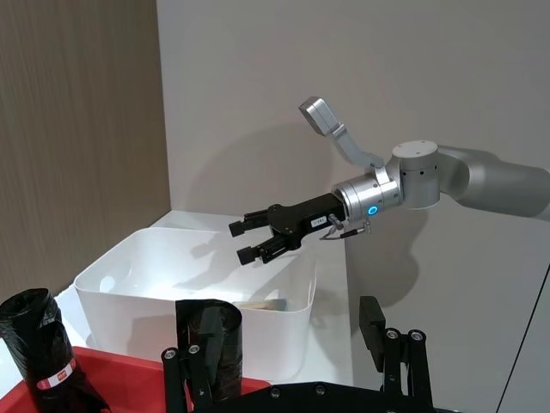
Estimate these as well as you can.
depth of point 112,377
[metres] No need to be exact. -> about 0.36 metres
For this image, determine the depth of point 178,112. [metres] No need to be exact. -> about 0.90 metres
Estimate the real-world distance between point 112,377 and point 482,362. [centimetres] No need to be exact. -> about 104 centimetres
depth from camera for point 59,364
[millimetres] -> about 301 millimetres
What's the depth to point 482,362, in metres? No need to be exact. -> about 0.98 metres
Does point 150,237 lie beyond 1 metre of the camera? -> nope
